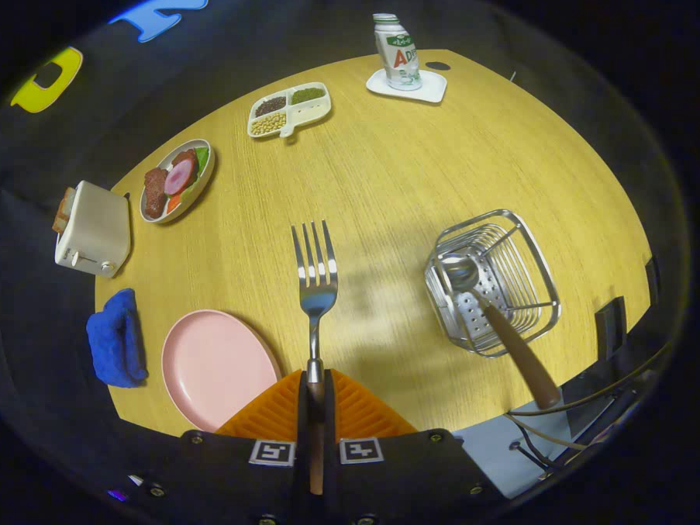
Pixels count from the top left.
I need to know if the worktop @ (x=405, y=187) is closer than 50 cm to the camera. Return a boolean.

true

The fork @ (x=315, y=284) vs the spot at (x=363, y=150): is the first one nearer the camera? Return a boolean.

true

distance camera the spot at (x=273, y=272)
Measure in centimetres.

29.6

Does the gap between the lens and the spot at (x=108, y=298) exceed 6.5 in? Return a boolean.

true

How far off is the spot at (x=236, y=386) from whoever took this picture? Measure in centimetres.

24.9

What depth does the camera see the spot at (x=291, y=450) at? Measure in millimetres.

57

